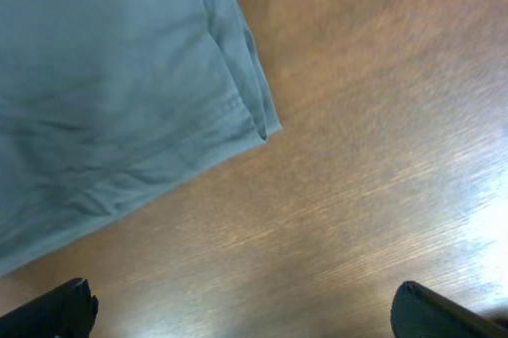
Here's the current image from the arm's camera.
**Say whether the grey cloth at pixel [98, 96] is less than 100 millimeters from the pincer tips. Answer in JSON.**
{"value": false}

